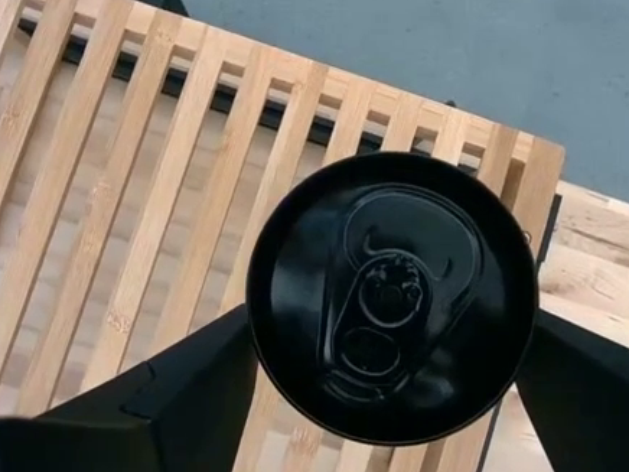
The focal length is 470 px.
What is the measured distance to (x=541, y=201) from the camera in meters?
0.248

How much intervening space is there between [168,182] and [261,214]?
51mm

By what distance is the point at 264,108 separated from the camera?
25.3 cm

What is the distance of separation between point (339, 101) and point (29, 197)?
168 mm

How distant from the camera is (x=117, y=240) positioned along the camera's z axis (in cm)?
24.9

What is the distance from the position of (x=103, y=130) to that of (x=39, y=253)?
2.89 inches

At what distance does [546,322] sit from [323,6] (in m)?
1.423

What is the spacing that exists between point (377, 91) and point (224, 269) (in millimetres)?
125

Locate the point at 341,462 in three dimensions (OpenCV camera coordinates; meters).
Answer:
(0.014, 0.117, 0.238)

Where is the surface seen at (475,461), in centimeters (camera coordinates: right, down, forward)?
(8.5, 11.9, 23.9)

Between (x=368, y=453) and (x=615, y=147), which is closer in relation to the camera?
(x=368, y=453)

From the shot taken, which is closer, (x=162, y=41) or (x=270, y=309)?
(x=270, y=309)

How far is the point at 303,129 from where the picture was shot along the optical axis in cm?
24.9

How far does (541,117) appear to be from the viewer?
1.336 metres

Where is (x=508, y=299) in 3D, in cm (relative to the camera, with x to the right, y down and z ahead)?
(4.1, 1.3, 9.5)

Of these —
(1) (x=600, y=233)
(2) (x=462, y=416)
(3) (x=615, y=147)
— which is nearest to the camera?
(2) (x=462, y=416)

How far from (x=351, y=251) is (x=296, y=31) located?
4.497ft

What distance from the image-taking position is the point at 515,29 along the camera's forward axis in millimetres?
1353

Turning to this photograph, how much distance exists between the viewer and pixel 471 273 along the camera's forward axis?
9.5 centimetres

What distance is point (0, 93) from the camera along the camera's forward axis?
25.6 cm

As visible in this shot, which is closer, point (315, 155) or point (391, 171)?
point (391, 171)

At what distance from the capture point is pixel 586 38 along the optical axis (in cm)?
135.8

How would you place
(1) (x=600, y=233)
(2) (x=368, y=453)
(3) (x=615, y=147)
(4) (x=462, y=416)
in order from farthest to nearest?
1. (3) (x=615, y=147)
2. (1) (x=600, y=233)
3. (2) (x=368, y=453)
4. (4) (x=462, y=416)
